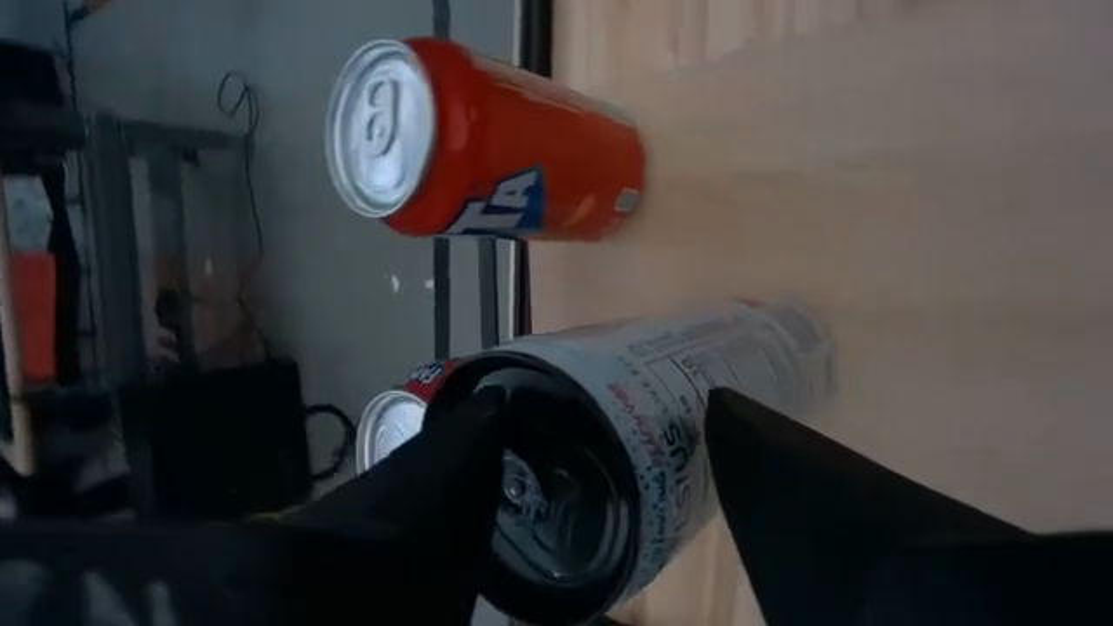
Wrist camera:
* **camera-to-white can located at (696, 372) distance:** 13.5 cm
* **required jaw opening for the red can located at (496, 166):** 5.5 cm
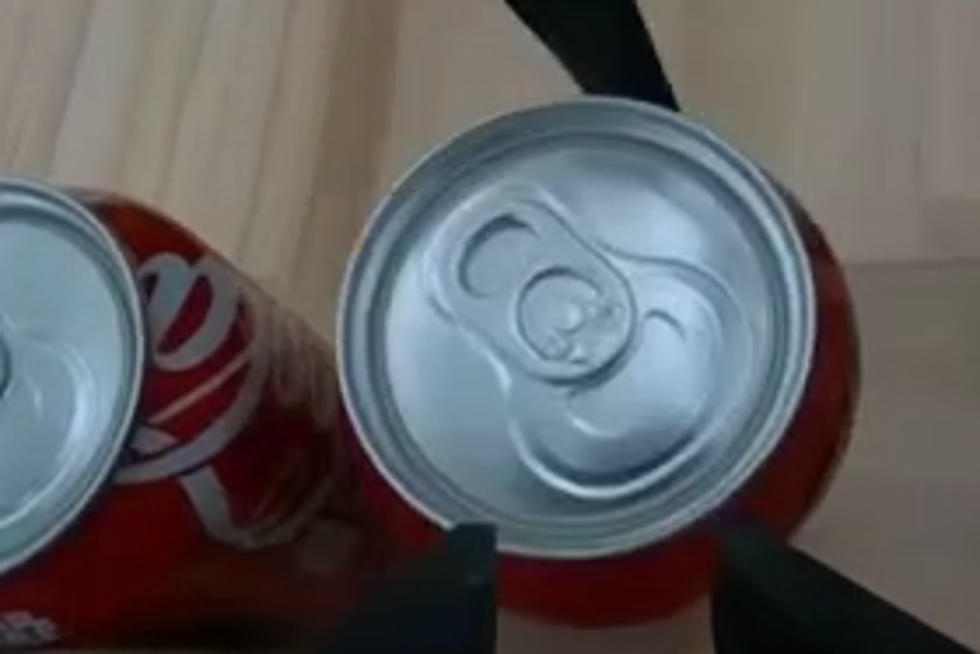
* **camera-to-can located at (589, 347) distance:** 14.0 cm
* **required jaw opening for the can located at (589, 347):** 6.4 cm
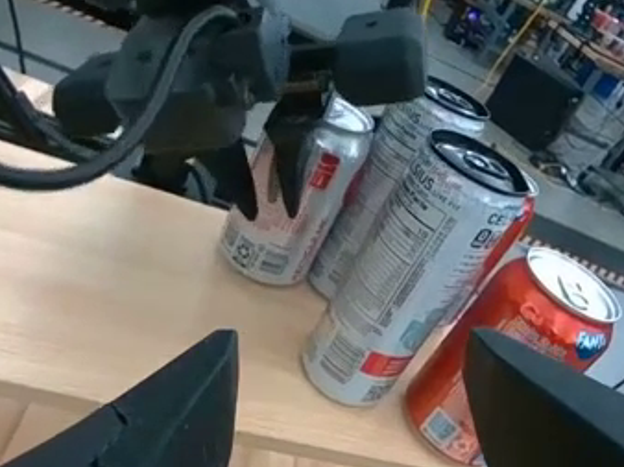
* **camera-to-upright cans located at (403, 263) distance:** 30.2 cm
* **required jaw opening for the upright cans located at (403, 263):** 5.2 cm
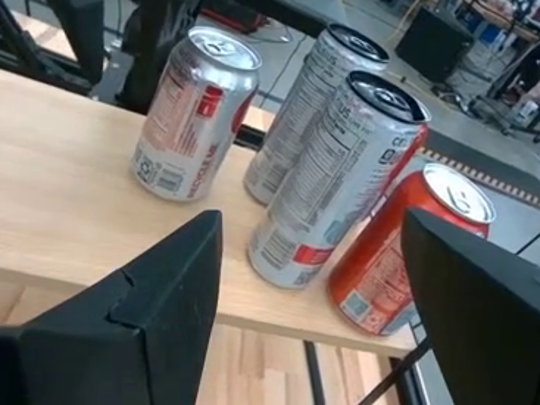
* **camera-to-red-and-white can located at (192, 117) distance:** 33.0 cm
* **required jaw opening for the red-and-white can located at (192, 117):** 6.5 cm
